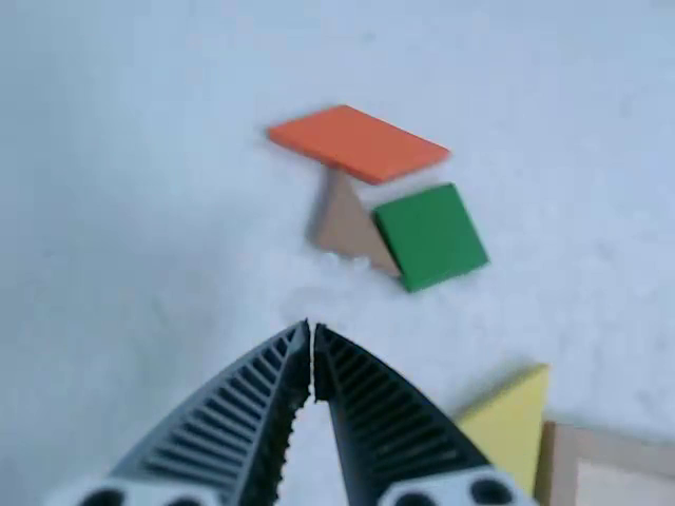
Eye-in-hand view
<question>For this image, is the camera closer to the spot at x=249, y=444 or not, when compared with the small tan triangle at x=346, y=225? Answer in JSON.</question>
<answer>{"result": true}</answer>
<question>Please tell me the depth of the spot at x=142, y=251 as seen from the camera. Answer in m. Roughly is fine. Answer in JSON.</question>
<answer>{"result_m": 0.18}</answer>
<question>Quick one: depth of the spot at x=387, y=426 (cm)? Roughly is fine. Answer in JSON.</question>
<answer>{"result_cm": 10}</answer>
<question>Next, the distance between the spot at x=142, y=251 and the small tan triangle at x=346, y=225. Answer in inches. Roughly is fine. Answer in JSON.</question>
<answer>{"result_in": 3}</answer>
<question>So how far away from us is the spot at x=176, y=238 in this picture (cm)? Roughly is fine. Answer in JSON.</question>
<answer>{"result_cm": 18}</answer>
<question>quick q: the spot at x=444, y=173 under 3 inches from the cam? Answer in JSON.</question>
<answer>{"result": false}</answer>
